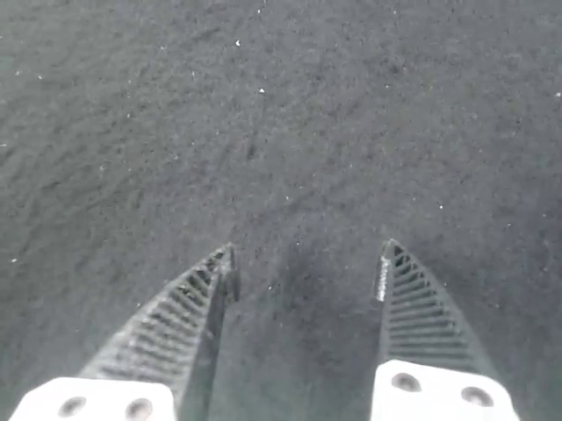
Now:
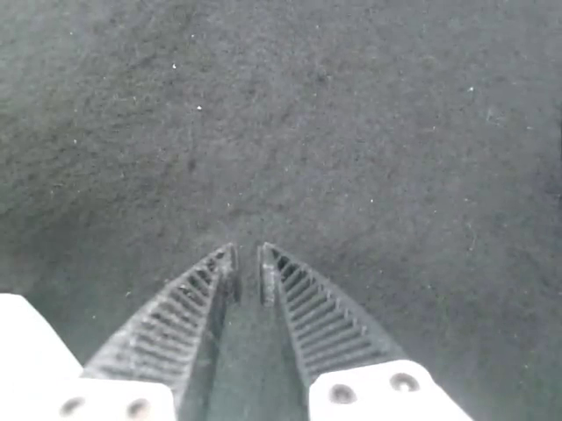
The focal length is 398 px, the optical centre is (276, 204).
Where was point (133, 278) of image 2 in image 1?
[182, 267]
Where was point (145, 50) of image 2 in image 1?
[207, 22]
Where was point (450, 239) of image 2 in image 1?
[523, 255]
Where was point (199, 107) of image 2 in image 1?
[262, 90]
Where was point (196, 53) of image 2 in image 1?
[261, 30]
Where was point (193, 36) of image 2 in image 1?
[259, 12]
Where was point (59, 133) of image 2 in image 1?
[111, 106]
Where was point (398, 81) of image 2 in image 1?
[479, 78]
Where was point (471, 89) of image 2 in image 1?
[558, 94]
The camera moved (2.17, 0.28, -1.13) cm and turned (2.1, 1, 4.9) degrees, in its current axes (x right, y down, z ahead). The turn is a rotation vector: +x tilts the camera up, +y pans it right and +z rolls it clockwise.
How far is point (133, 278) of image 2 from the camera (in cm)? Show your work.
Same point in image 1: (182, 267)
Lens distortion: small
Corrected for the turn = (182, 267) rotated by (-2.1, -1, -4.9) degrees = (180, 291)
Shift in x = 180 − 133 = 47 px
Pixels from centre = 180 − 276 = -96 px
Depth = (focal length × move right − pixels from centre × move ahead) ÷ shift = (398 × 2.17 − (-96) × (-1.13)) ÷ 47 = (863.66 − 108.48) ÷ 47 = 755.18 ÷ 47 = 16.1 cm
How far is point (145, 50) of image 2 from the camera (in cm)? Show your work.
Same point in image 1: (207, 22)
Lens distortion: small
Corrected for the turn = (207, 22) rotated by (-2.1, -1, -4.9) degrees = (186, 45)
Shift in x = 186 − 145 = 41 px
Pixels from centre = 186 − 276 = -90 px
Depth = (focal length × move right − pixels from centre × move ahead) ÷ shift = (398 × 2.17 − (-90) × (-1.13)) ÷ 41 = (863.66 − 101.7) ÷ 41 = 761.96 ÷ 41 = 18.6 cm
